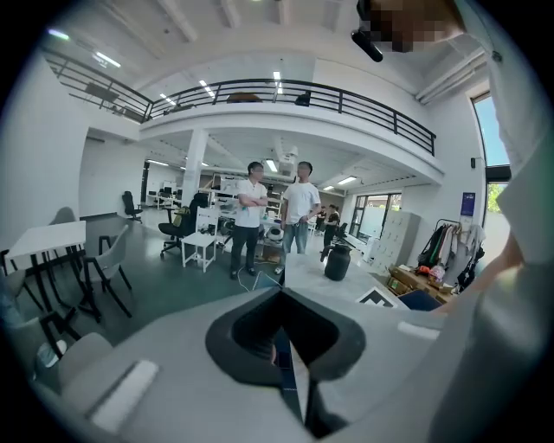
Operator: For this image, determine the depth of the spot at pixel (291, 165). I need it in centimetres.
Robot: 210.0 centimetres
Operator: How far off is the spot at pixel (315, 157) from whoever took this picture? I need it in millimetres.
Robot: 3402 millimetres
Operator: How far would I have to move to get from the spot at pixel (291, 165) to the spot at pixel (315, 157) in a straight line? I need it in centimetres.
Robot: 179.4 centimetres
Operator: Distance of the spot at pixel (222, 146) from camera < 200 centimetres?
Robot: nope
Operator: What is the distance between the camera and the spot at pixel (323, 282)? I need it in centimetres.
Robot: 69.6 centimetres
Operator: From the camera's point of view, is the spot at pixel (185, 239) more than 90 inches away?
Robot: nope
